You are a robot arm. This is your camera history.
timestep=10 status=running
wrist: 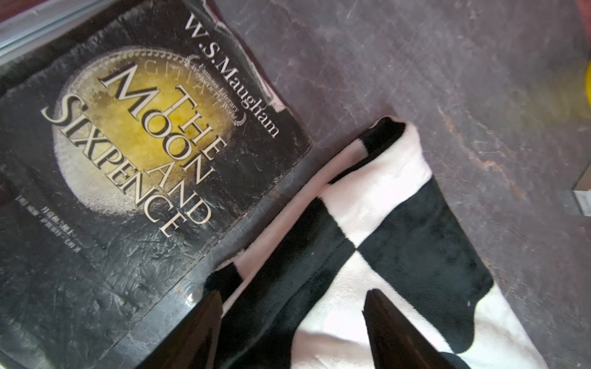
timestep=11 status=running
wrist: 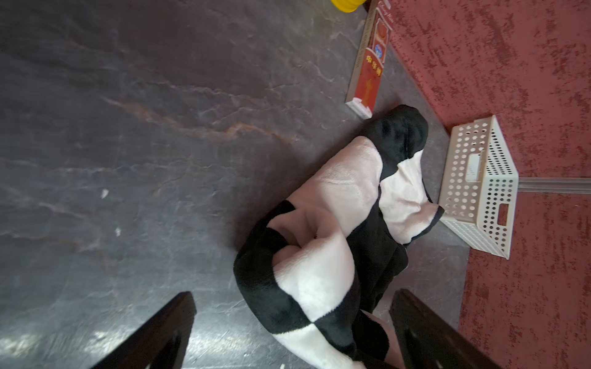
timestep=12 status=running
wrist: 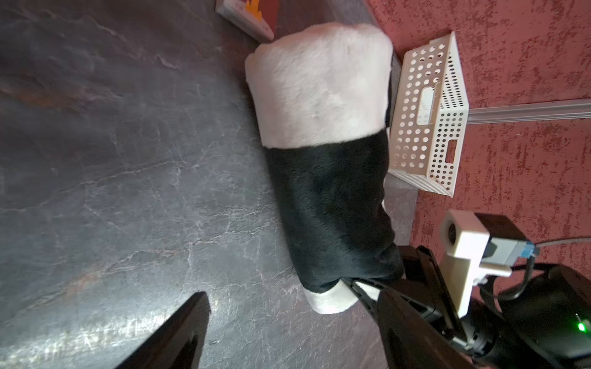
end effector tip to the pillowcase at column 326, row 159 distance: 10.0 cm.
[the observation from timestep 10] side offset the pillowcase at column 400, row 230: Right: 10.5 cm.
